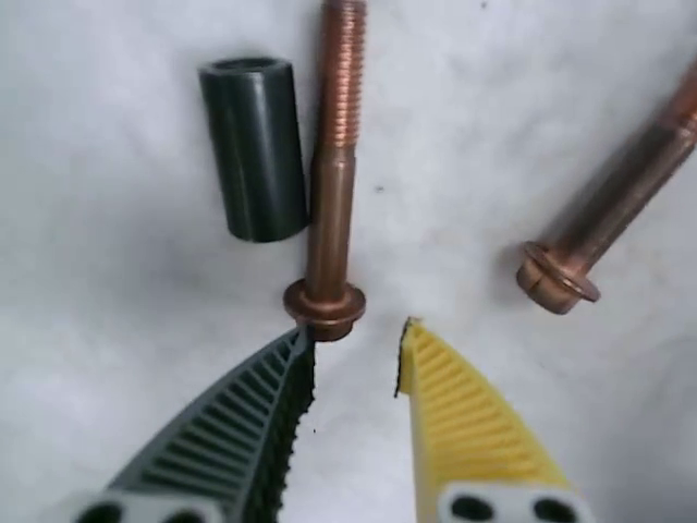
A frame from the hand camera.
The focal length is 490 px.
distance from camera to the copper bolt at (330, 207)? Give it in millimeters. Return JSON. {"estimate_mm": 107}
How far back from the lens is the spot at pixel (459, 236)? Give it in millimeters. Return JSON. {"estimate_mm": 121}
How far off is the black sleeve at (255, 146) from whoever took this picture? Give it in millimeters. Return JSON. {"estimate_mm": 94}
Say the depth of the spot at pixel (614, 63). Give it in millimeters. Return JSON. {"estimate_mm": 99}
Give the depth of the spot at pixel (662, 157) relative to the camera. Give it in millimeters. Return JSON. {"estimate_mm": 99}
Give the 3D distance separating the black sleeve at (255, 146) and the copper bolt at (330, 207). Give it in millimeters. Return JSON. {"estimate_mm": 21}
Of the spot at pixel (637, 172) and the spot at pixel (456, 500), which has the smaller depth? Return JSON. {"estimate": "spot at pixel (456, 500)"}
